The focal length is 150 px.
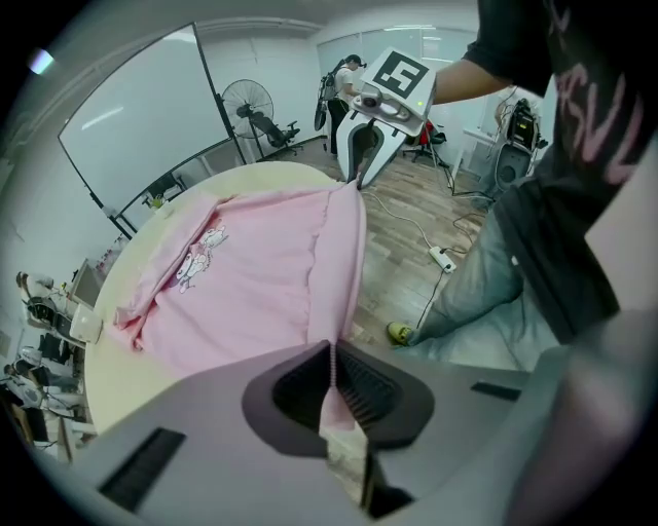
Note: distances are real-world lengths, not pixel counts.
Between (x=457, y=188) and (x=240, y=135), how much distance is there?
3.024 m

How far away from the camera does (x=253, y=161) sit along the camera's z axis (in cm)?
229.0

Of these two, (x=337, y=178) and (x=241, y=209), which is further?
(x=337, y=178)

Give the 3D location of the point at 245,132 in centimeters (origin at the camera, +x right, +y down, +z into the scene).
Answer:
(-115.4, -182.0, 159.1)

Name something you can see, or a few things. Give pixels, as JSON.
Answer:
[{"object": "fan", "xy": [247, 107]}]

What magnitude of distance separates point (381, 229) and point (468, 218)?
3.369ft

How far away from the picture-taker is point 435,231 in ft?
3.961

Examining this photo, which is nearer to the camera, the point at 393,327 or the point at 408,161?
the point at 393,327

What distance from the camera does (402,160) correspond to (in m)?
2.190

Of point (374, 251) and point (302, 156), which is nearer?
point (374, 251)

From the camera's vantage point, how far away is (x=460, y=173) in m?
1.899

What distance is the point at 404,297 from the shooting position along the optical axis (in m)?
0.923

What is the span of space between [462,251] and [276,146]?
11.226 feet

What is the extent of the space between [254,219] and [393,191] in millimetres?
1794

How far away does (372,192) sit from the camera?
1633mm

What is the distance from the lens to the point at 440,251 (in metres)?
1.021

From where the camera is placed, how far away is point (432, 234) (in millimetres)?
1194

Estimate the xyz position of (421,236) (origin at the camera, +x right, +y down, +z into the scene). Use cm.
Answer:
(77.8, -23.0, 119.1)
